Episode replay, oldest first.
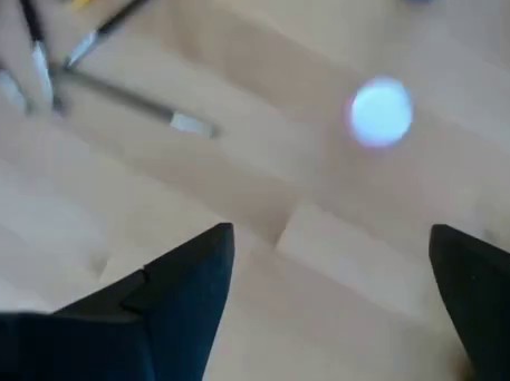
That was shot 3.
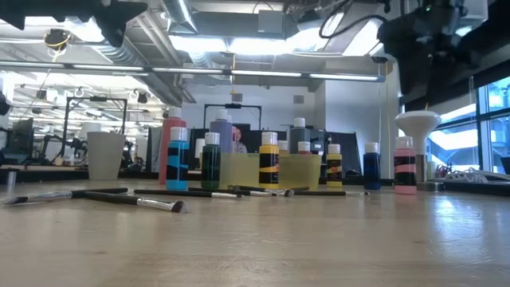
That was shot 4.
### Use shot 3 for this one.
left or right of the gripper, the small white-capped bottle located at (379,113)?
right

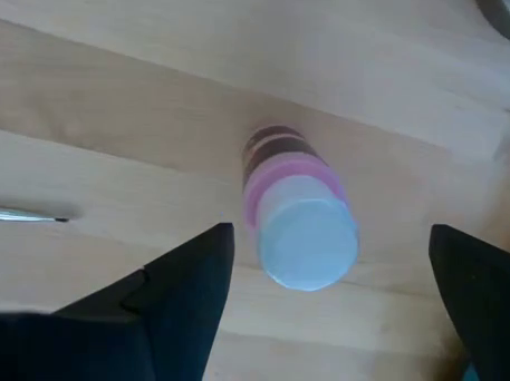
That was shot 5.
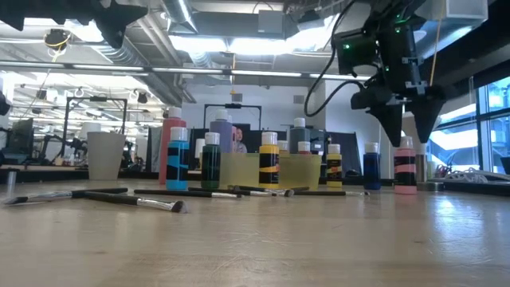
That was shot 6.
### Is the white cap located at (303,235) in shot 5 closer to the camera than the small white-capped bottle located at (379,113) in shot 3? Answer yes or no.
yes

